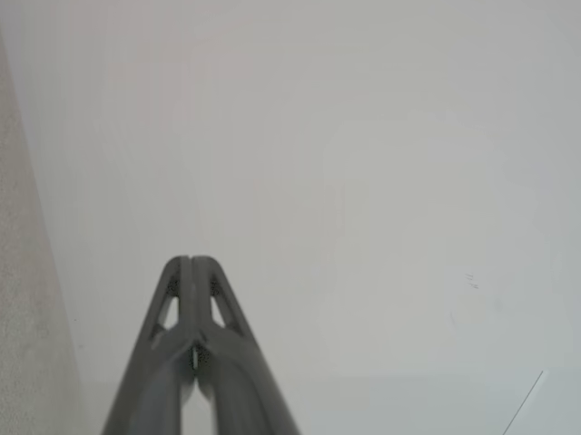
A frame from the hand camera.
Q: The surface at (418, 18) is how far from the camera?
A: 19.3 inches
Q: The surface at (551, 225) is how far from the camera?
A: 26.0 inches
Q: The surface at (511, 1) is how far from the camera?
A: 19.4 inches
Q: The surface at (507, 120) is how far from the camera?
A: 22.4 inches
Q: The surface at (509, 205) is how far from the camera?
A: 25.0 inches
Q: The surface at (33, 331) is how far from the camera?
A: 13.7 inches
